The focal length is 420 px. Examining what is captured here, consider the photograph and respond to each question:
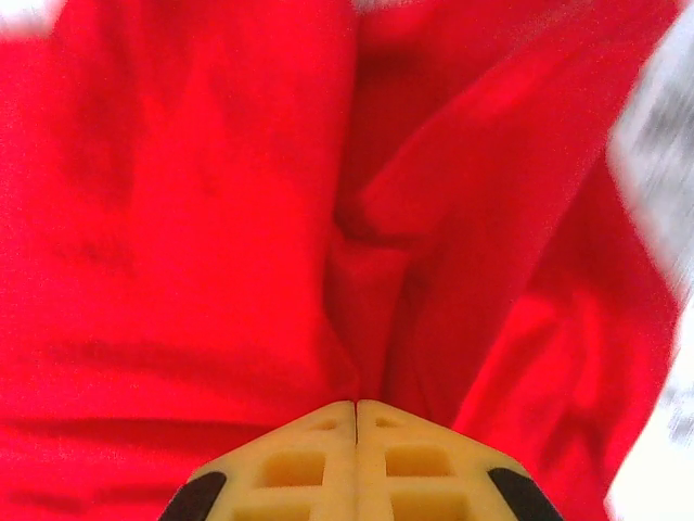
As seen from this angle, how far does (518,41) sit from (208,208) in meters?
0.15

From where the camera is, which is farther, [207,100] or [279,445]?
[207,100]

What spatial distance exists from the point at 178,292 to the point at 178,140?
65mm

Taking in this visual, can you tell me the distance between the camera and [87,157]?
18.0 centimetres

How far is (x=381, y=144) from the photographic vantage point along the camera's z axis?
0.594ft

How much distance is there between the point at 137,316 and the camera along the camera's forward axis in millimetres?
177

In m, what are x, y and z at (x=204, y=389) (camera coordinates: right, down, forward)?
(-0.061, 0.054, 0.175)

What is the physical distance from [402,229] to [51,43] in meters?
0.17

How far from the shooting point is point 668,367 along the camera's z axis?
0.586 ft

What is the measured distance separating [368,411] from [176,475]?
0.13 m

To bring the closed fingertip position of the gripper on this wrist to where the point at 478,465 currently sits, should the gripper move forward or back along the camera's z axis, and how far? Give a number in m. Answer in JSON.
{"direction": "back", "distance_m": 0.030}

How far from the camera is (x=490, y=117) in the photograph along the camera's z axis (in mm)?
180

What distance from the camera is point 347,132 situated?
17.8 cm

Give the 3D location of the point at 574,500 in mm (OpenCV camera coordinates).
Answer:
(93, 100, 173)

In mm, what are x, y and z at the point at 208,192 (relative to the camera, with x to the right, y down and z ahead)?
(-61, -29, 181)

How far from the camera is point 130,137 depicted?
182 mm

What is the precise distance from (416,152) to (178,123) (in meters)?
0.10

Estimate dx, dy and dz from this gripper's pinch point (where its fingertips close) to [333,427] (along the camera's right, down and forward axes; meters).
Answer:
(-0.004, -0.004, -0.014)

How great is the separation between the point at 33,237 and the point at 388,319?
0.15m

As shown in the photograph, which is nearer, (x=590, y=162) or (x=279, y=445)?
(x=279, y=445)

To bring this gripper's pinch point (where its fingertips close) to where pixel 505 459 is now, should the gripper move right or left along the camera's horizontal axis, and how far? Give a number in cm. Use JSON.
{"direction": "right", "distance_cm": 2.3}

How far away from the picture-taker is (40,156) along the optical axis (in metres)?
0.18

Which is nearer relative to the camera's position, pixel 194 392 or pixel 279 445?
pixel 279 445

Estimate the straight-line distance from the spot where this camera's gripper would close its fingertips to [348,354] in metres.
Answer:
0.08

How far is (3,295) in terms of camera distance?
0.18 meters
